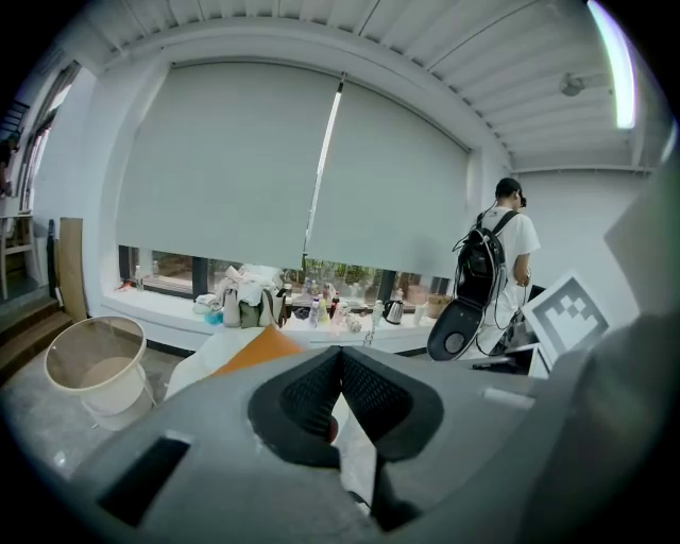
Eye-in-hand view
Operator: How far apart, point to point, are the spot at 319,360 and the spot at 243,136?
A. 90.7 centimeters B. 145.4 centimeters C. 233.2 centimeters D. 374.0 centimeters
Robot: B.
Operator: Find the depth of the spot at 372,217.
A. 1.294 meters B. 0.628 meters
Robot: A.
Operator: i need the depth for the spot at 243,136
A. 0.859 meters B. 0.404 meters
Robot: A.
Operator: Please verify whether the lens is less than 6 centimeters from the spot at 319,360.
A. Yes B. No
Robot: B.
